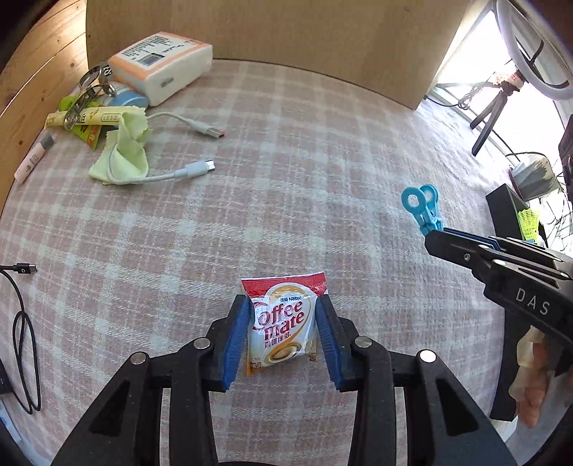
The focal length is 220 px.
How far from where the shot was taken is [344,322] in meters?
0.091

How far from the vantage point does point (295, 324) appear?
0.112m

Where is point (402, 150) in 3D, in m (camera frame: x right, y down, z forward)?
(0.125, -0.097, 0.192)

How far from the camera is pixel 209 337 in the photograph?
0.081 meters

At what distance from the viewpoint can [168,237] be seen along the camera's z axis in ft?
0.401

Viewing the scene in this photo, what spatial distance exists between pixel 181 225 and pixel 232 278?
0.047 metres

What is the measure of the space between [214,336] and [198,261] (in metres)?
0.053

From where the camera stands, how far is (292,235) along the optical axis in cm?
13.8

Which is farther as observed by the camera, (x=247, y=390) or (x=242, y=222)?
(x=242, y=222)

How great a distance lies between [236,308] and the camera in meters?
0.100

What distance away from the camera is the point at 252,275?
0.411 ft

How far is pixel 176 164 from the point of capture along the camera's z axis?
0.454 feet

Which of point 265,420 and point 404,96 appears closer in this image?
point 265,420

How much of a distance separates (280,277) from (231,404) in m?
0.081

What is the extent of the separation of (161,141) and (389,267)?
0.199 m

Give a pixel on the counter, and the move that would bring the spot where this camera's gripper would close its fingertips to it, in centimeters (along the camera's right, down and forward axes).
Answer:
(287, 179), offset (0.3, -7.9, 2.0)

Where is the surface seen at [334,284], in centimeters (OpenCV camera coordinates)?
(3.1, 2.6, 13.3)

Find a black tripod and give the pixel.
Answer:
(501, 93)

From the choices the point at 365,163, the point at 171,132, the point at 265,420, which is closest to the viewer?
the point at 265,420
